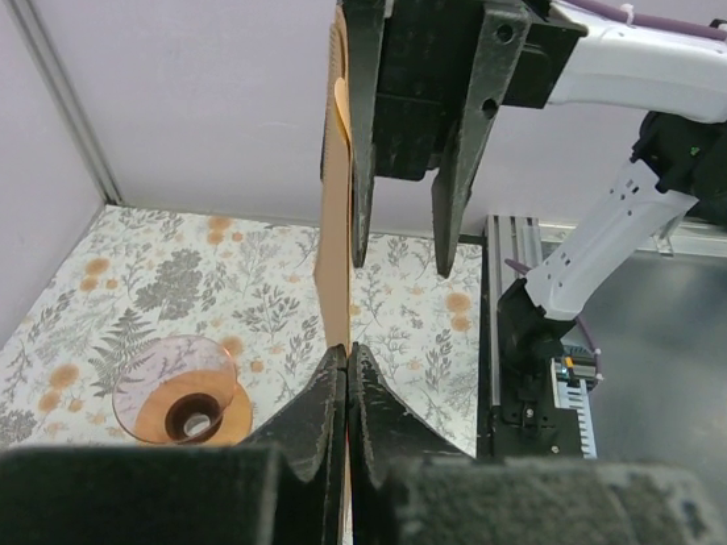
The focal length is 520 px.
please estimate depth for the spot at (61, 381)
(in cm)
72.2 centimetres
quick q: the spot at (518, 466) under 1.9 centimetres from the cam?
No
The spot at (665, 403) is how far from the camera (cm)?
69.6 centimetres
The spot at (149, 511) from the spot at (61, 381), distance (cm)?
82.1 centimetres
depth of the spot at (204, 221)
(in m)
0.944 metres
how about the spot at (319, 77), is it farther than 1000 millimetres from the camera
No
